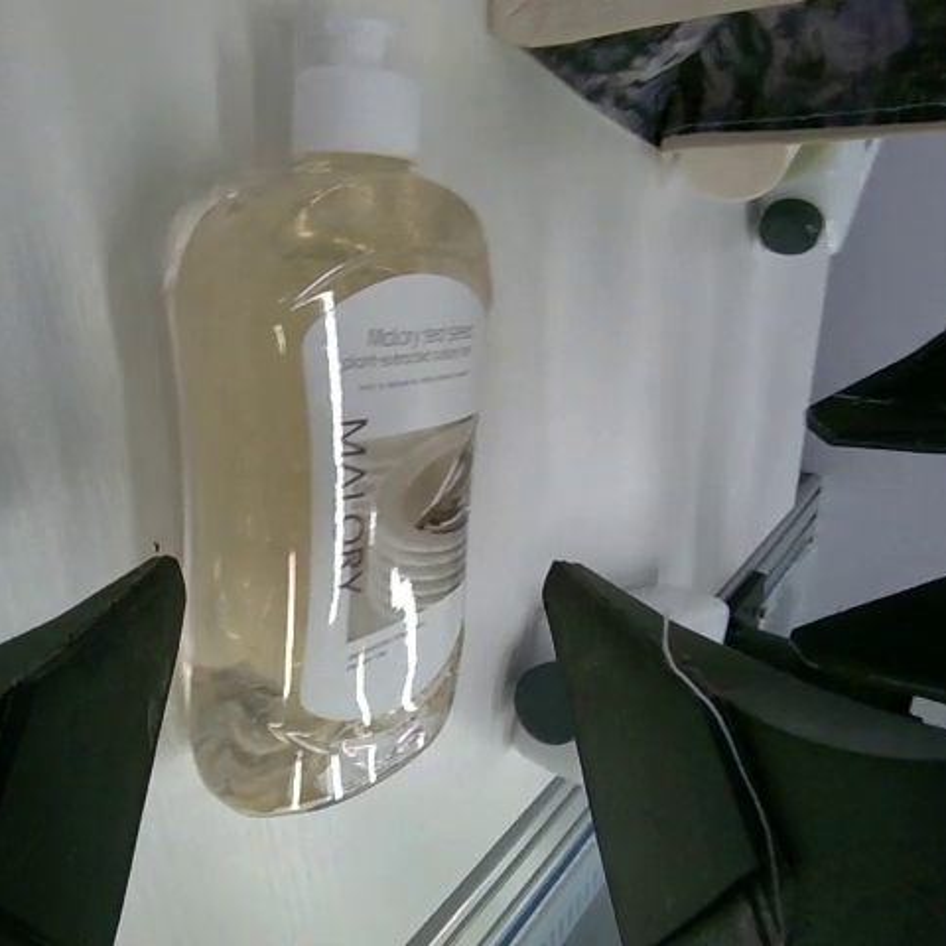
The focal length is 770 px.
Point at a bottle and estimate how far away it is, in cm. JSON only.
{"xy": [330, 284], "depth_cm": 16.4}
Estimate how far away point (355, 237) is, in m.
0.166
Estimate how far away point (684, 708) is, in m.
0.086
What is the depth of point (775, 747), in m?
0.067
